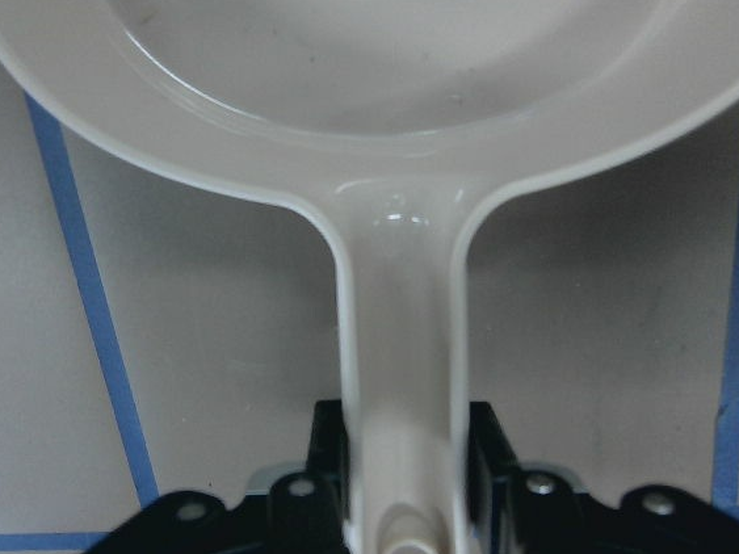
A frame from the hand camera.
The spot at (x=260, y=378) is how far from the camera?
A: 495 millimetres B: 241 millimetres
B: 241 millimetres
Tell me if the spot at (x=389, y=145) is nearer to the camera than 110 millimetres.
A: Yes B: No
B: No
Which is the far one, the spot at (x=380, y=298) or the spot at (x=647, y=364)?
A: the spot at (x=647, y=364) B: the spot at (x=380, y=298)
A: the spot at (x=647, y=364)
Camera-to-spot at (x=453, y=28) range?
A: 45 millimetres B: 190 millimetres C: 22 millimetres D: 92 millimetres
B: 190 millimetres
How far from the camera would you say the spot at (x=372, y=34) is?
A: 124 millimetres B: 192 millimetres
B: 192 millimetres
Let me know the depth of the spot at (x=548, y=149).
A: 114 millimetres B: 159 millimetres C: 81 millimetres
B: 159 millimetres
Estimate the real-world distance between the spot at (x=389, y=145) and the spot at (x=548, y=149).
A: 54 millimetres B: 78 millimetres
A: 54 millimetres
